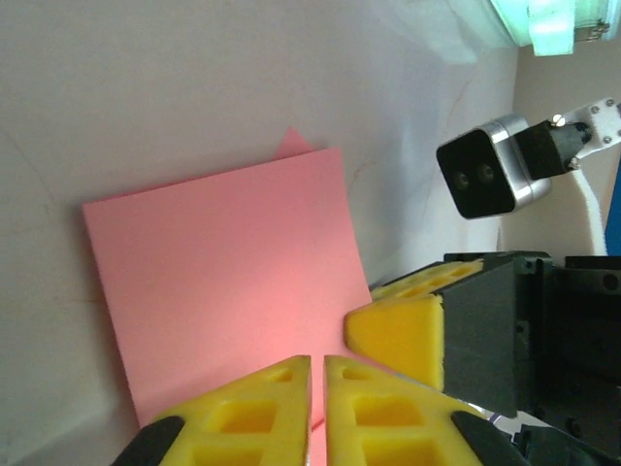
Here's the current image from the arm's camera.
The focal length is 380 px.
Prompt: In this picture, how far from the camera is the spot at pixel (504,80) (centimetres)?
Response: around 41.7 centimetres

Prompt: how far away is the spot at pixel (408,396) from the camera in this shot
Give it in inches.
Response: around 2.7 inches

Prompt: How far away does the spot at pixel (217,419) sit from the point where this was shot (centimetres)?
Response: around 6.8 centimetres

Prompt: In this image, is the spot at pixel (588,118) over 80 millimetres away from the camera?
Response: yes

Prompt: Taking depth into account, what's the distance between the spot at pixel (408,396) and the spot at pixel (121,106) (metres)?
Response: around 0.084 metres

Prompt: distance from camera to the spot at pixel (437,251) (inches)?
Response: around 11.8 inches

